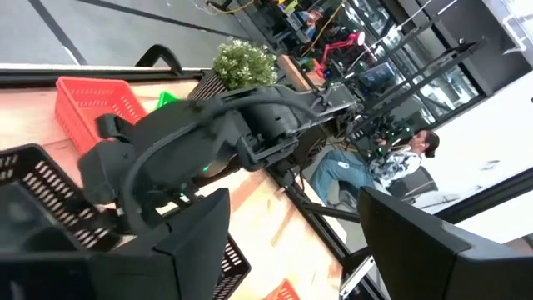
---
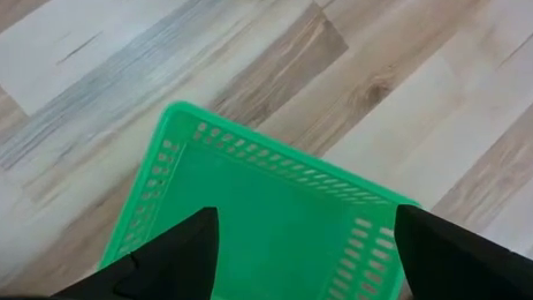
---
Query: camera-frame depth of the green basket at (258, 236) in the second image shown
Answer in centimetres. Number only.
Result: 24.4
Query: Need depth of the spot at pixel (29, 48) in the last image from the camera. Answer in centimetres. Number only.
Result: 21.3
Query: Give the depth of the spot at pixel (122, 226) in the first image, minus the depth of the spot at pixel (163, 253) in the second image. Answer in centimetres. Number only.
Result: 20.8
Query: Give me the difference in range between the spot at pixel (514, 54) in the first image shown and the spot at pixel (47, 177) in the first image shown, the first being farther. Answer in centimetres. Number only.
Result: 337.0
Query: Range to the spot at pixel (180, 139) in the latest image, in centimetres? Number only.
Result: 21.0
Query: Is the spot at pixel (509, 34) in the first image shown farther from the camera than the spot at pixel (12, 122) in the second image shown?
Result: yes
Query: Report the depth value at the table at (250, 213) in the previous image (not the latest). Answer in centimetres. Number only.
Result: 64.6
